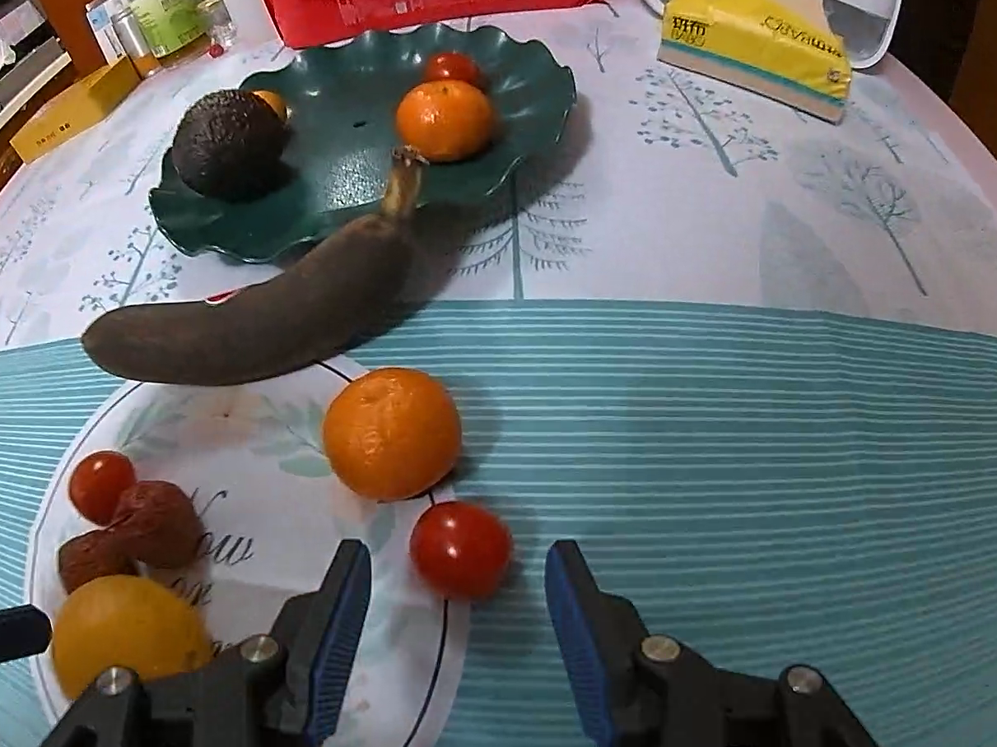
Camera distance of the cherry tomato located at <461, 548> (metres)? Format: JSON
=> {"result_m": 0.124}
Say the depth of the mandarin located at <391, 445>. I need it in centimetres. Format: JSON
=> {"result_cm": 13.0}
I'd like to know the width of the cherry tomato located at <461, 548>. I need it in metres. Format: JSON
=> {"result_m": 0.028}
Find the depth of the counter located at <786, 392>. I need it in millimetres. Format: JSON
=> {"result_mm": 152}
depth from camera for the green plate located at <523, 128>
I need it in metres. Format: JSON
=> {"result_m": 0.212}
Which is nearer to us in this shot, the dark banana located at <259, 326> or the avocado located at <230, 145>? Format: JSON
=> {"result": "dark banana"}
